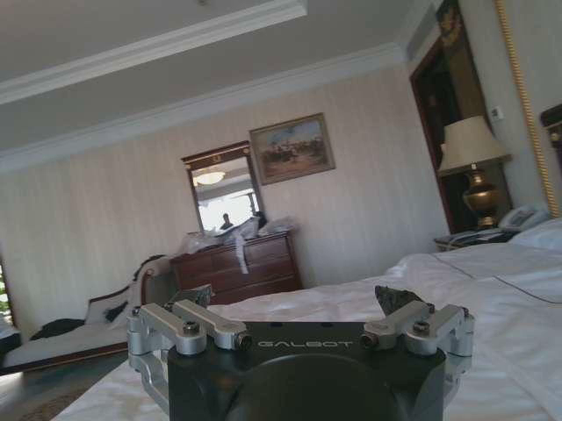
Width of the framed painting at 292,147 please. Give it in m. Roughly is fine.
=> 0.8 m.
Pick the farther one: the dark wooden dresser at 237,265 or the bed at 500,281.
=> The dark wooden dresser.
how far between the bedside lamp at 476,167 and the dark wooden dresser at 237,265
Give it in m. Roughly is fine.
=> 2.1 m.
